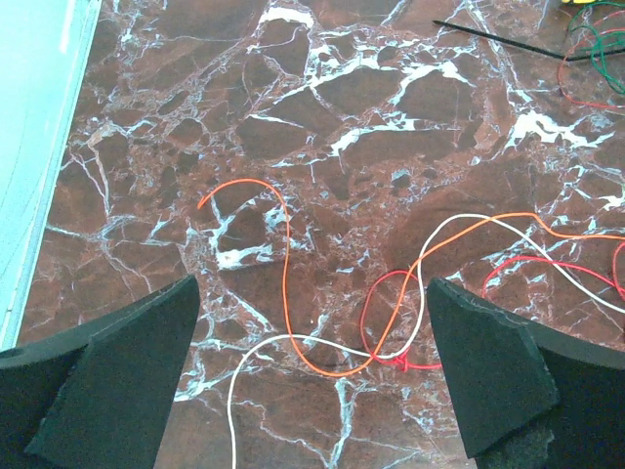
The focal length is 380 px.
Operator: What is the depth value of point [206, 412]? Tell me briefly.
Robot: Its depth is about 296 mm.
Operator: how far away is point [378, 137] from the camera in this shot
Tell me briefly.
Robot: Roughly 363 mm from the viewpoint.
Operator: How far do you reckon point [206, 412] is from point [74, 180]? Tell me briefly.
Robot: That's roughly 265 mm.
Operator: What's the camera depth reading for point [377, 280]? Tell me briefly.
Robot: It's about 316 mm away.
